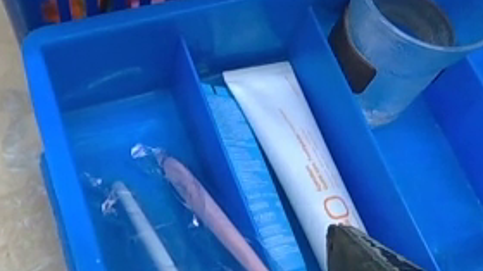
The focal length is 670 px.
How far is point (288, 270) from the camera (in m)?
0.364
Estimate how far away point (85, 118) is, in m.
0.419
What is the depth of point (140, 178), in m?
0.406
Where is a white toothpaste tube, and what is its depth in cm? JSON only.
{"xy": [268, 92], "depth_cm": 42.8}
